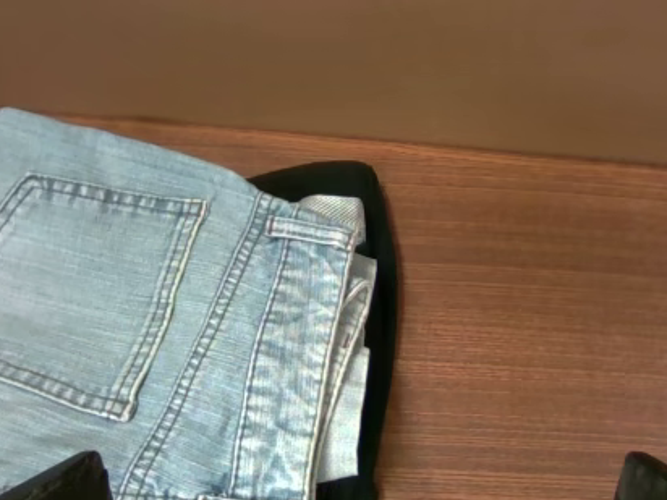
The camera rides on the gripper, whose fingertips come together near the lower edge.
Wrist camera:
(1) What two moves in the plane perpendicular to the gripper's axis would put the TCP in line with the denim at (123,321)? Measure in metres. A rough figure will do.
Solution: It's 0.13m to the left and 0.07m down in the gripper's frame.
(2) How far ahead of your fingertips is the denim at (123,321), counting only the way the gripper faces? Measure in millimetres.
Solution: The denim at (123,321): 176mm.
